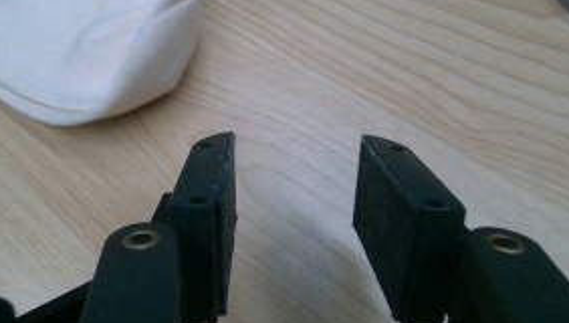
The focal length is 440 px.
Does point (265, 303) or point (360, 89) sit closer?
point (265, 303)

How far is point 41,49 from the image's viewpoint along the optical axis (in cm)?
15.6

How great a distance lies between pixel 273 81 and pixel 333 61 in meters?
0.023

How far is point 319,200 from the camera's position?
0.421 ft

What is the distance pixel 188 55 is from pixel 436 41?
0.090 meters

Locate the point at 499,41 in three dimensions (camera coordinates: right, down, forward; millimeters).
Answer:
(76, -43, 159)

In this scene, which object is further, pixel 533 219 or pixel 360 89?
pixel 360 89

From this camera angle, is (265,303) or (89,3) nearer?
(265,303)

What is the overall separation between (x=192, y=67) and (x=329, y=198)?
0.072 metres

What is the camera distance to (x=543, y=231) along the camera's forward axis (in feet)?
0.397

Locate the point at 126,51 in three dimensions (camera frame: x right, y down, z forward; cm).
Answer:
(-5.3, -3.7, 14.4)

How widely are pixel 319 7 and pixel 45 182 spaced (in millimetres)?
119

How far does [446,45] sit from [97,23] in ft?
0.416

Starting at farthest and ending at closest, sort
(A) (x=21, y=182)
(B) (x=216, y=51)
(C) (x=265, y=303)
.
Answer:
(B) (x=216, y=51), (A) (x=21, y=182), (C) (x=265, y=303)

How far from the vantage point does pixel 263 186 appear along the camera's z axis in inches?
5.18

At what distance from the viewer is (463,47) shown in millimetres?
158

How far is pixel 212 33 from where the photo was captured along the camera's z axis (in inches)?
6.63

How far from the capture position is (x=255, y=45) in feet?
0.537

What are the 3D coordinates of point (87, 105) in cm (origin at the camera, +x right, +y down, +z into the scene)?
(-6.3, -1.8, 13.8)

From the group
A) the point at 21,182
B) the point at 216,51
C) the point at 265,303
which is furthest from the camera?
the point at 216,51

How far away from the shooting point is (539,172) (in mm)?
130

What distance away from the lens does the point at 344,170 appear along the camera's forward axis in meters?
0.133
